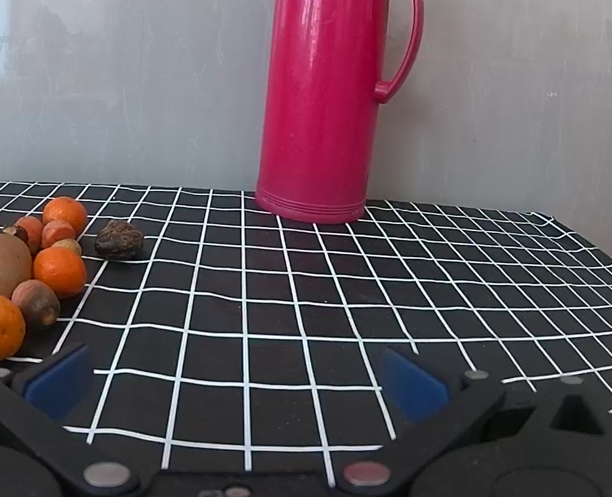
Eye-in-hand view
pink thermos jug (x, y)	(323, 78)
